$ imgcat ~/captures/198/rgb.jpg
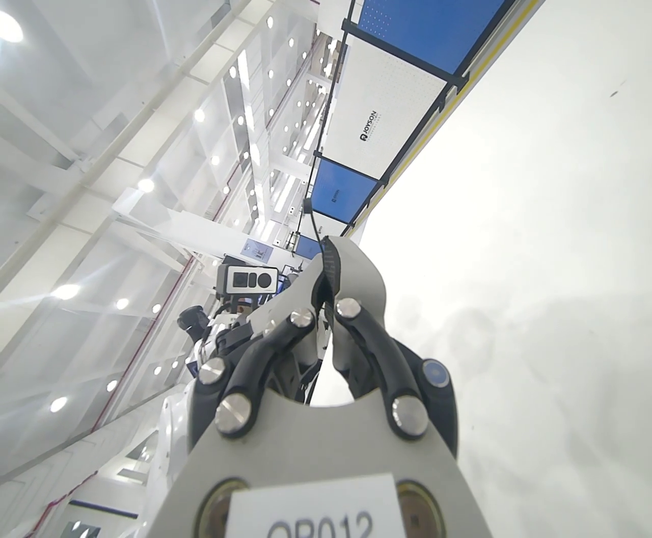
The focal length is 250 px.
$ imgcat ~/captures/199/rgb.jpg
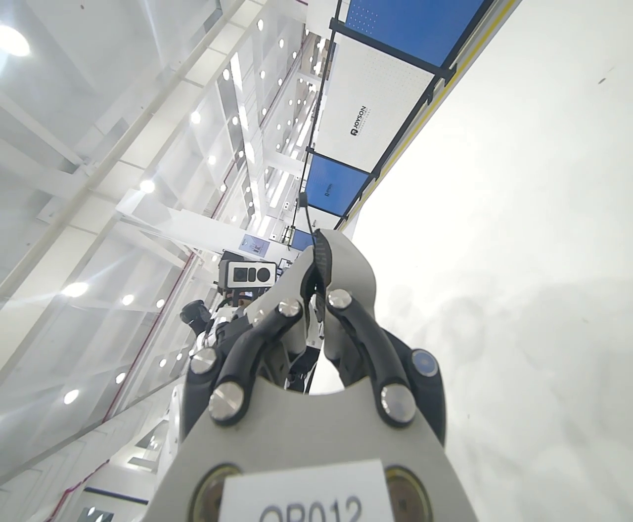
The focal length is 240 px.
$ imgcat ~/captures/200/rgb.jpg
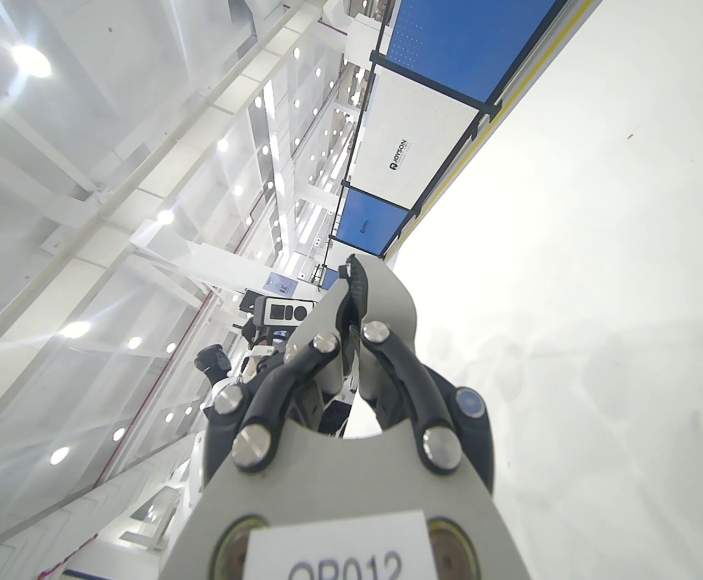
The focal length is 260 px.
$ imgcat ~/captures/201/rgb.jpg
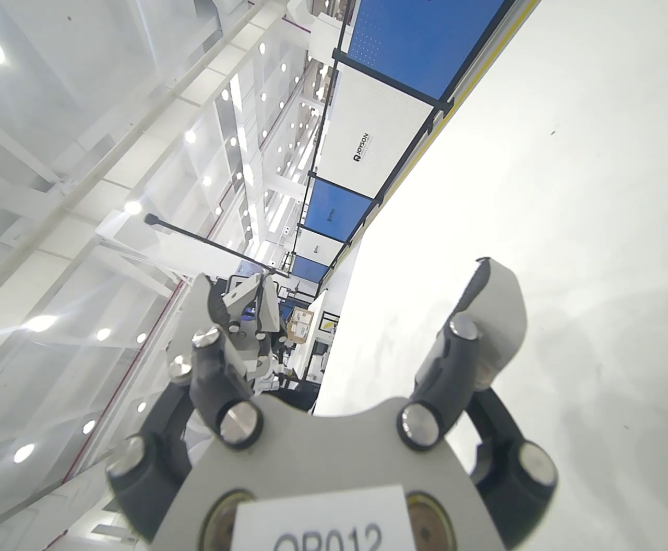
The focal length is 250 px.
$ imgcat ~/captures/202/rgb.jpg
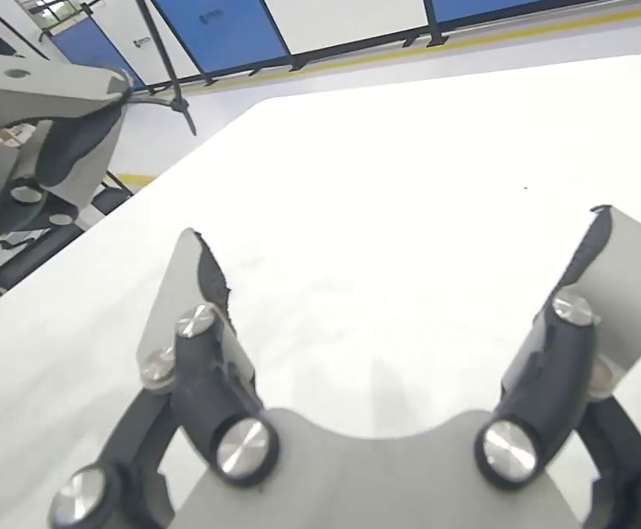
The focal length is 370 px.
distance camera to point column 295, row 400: 234 mm.
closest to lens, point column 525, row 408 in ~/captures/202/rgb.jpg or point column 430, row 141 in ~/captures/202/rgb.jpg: Point column 525, row 408 in ~/captures/202/rgb.jpg.
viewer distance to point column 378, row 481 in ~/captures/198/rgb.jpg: 49 mm.
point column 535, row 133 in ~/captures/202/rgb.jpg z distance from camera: 274 mm.
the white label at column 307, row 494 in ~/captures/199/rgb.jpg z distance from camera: 46 mm.
